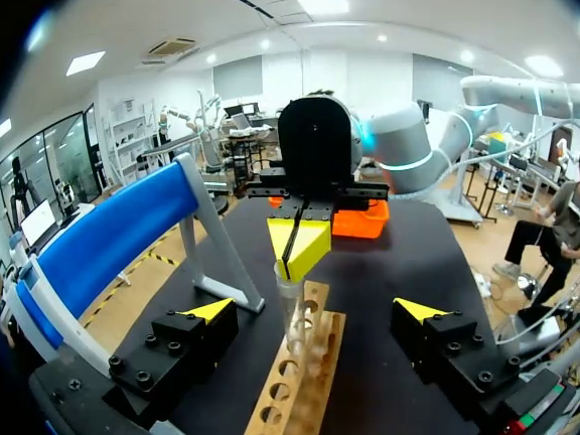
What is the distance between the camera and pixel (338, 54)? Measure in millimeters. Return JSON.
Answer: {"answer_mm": 3812}
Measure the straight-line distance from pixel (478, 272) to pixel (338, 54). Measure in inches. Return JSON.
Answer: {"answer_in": 197.5}
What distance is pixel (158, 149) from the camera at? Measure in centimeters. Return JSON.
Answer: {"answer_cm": 268.0}
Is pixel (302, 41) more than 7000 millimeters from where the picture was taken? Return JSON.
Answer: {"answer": false}
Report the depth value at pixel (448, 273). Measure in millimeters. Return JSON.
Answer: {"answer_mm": 367}
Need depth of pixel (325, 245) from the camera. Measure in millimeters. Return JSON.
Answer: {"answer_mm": 145}
